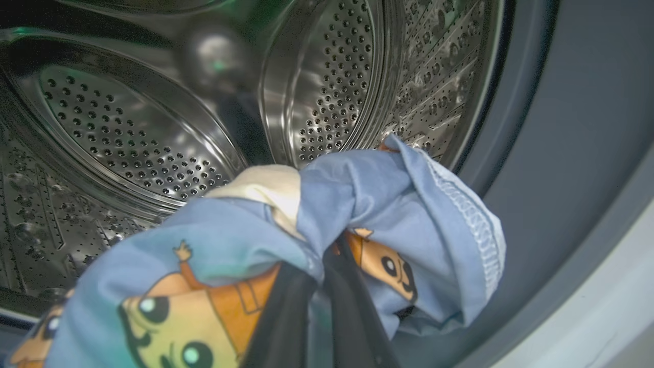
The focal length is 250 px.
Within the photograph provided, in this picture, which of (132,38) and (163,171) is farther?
(163,171)

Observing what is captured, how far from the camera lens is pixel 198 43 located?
33.0 centimetres

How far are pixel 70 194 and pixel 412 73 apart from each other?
0.497m

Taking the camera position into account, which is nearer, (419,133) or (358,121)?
(419,133)

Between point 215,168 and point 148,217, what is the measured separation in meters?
0.127

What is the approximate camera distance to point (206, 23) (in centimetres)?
32.0

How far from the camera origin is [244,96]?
0.377m

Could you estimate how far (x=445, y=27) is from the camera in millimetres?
293

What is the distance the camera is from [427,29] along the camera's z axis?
1.043 feet

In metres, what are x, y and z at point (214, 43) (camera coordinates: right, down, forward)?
(-0.150, -0.180, 0.336)

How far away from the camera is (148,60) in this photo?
1.065 feet

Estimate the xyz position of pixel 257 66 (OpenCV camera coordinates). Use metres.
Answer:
(-0.100, -0.160, 0.365)

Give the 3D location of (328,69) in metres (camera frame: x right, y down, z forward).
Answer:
(0.004, -0.170, 0.400)

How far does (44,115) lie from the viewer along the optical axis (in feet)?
1.036

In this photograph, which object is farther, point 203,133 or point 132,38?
point 203,133

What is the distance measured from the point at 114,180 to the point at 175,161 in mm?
92

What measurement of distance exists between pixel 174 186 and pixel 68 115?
0.166 m

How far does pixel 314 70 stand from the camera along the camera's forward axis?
0.396 m

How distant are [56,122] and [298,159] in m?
0.342

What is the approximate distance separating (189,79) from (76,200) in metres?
0.221

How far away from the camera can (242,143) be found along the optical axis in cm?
40.6
